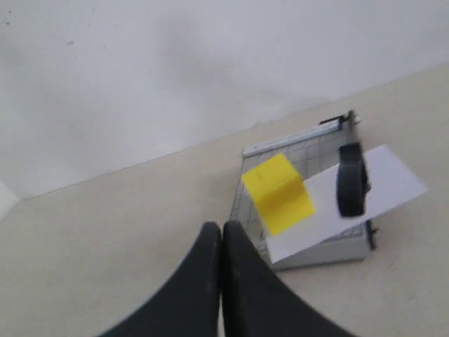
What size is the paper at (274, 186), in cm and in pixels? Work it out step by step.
True size ≈ 8.4 cm
Endpoints: (263, 163), (294, 224)
Size in pixels = √((294 − 263)² + (224 − 163)²) = 68 px
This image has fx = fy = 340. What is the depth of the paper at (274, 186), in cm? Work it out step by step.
Depth = focal length × true size ÷ size in pixels = 340 × 8.4 ÷ 68 = 42.0 cm
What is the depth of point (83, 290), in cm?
58.7
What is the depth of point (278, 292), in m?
0.075
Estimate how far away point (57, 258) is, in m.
0.711
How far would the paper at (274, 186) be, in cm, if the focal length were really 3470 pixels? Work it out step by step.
Depth = focal length × true size ÷ size in pixels = 3470 × 8.4 ÷ 68 = 428.6 cm
